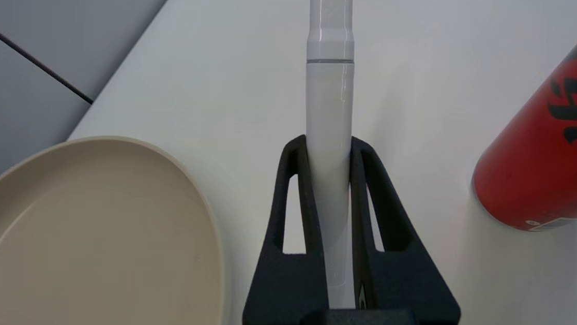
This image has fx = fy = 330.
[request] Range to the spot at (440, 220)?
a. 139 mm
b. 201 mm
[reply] b
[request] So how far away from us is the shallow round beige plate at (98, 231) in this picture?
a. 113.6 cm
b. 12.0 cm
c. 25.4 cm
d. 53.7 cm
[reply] c
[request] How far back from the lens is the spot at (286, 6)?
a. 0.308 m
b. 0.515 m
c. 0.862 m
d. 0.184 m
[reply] a
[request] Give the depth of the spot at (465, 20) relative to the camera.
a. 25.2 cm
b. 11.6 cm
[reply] a
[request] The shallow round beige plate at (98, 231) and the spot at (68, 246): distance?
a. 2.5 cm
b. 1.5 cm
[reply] a
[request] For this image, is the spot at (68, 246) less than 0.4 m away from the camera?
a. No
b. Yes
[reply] b
